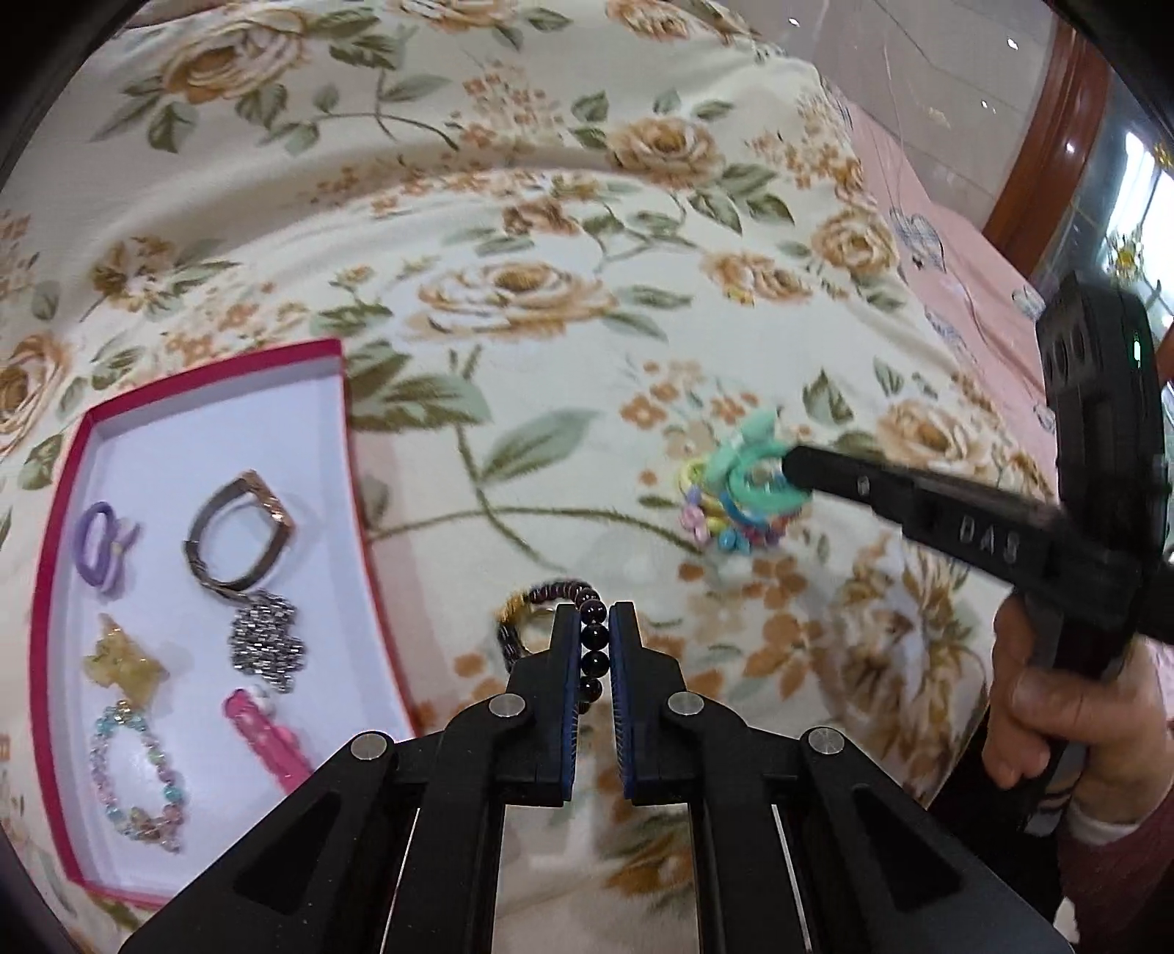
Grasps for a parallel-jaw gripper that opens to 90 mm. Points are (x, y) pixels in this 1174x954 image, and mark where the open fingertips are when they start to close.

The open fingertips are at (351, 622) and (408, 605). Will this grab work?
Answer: Yes

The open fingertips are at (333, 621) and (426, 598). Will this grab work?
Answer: Yes

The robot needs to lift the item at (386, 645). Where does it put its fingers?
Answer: [[351, 619], [406, 603]]

